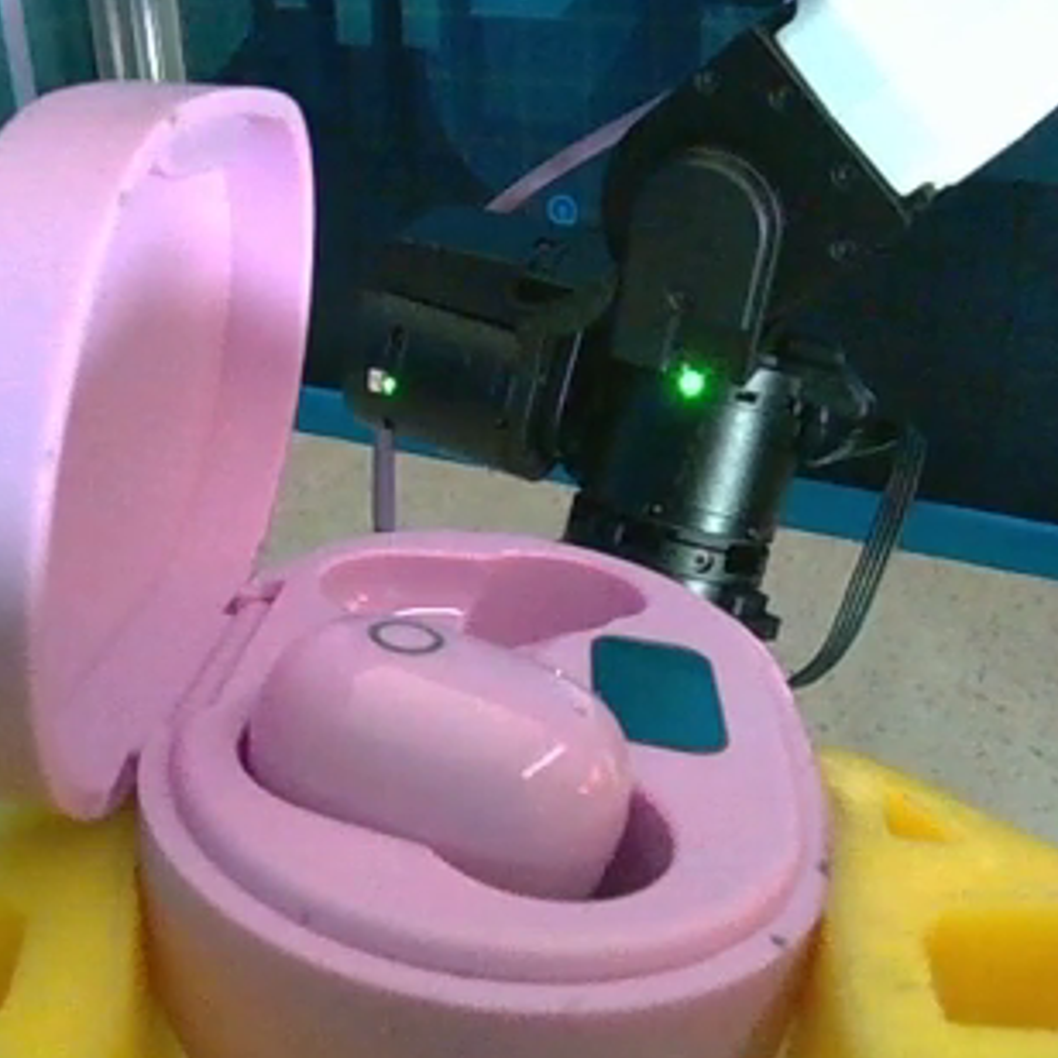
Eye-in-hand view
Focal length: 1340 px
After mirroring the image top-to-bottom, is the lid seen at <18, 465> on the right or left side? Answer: left
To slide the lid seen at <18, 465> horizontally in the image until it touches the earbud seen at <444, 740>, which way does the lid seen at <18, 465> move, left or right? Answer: right
